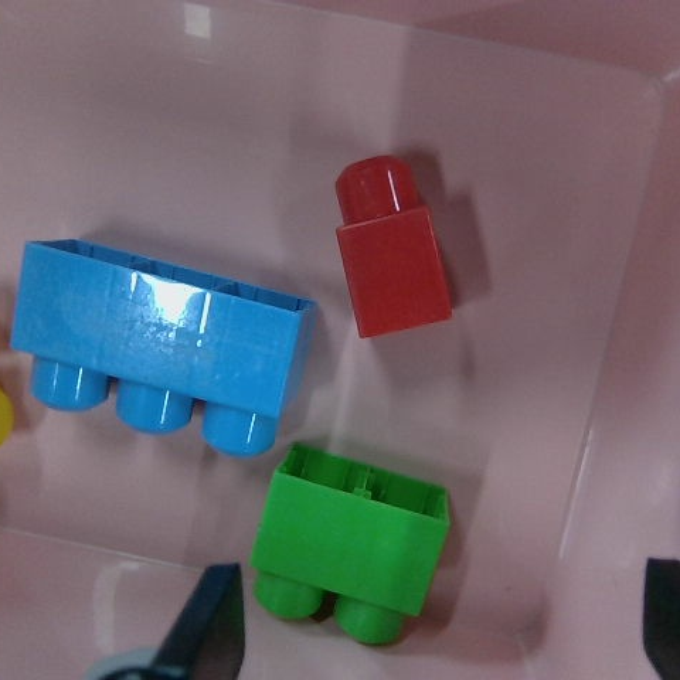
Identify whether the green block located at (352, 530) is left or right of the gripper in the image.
left

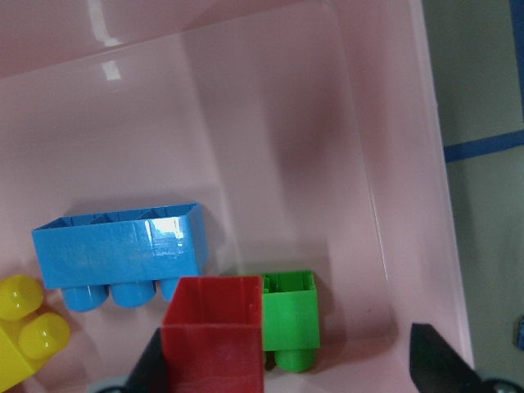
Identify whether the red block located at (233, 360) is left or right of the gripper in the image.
left

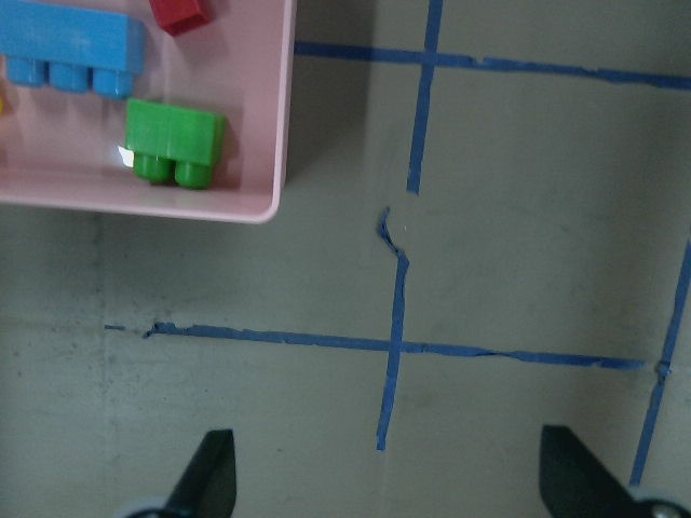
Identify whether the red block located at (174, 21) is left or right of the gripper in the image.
left

